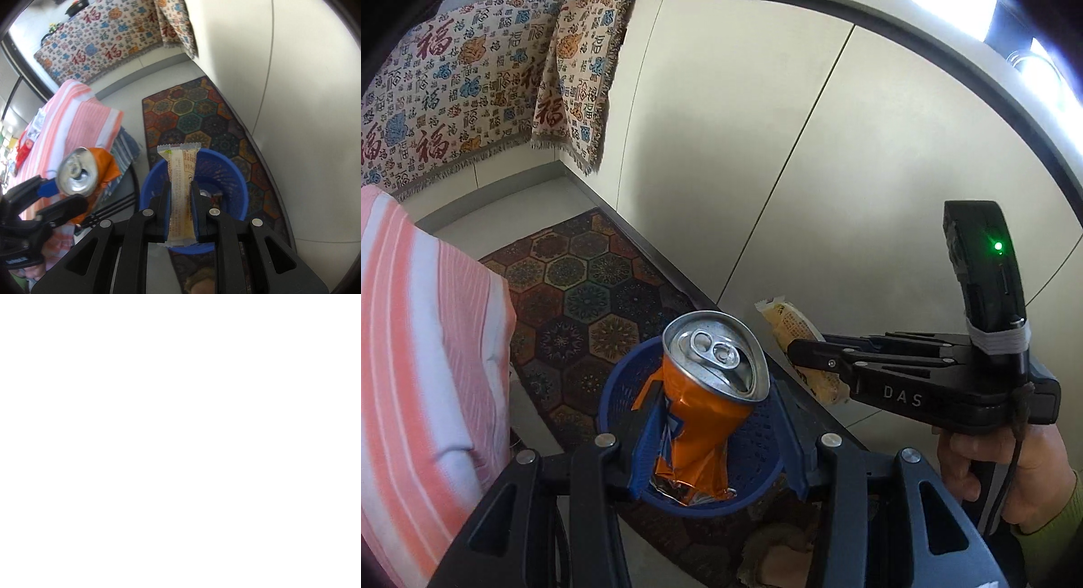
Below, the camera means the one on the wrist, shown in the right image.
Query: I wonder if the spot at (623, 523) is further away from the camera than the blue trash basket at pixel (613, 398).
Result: Yes.
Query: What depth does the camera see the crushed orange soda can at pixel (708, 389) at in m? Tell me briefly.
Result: Depth: 0.095 m.
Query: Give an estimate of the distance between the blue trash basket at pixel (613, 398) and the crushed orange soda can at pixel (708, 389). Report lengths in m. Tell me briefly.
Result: Best guess: 0.256 m.
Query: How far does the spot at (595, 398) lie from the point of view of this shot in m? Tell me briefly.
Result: 0.506 m or so.
